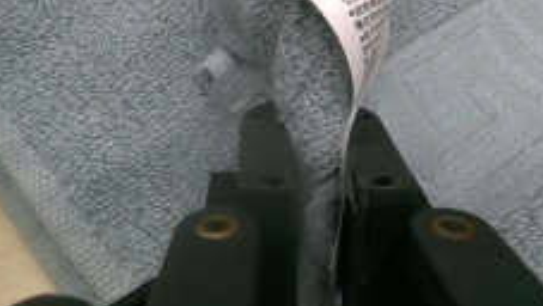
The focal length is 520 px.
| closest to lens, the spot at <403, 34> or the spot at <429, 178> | the spot at <429, 178> |
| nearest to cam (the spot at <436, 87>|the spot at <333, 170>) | the spot at <333, 170> |
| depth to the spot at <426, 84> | 123 millimetres |
